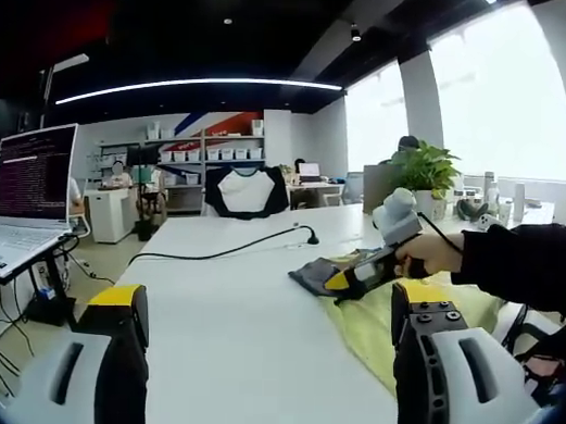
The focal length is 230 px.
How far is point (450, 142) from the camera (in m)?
2.12
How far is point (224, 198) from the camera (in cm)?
124.2
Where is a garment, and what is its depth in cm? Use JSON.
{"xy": [238, 196], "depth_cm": 127.7}
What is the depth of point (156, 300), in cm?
34.6
